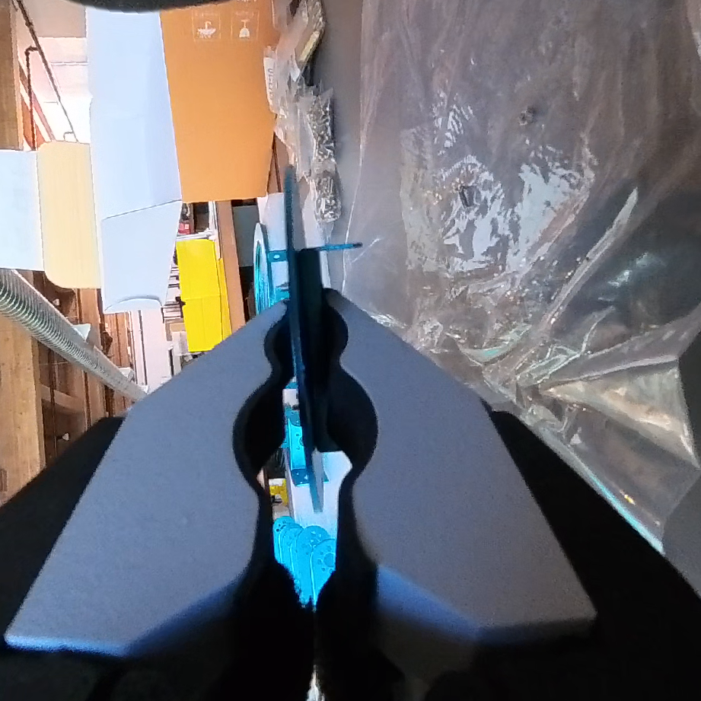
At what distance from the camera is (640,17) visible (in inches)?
4.57

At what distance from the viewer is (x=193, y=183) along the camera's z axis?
0.576 m

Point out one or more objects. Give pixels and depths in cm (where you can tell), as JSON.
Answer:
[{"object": "thin teal disc", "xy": [302, 322], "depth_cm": 11.8}, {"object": "clear plastic bag", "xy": [533, 100]}]

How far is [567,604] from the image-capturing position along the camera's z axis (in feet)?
0.228

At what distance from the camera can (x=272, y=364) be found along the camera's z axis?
10.6 cm

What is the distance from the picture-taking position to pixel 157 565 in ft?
0.230
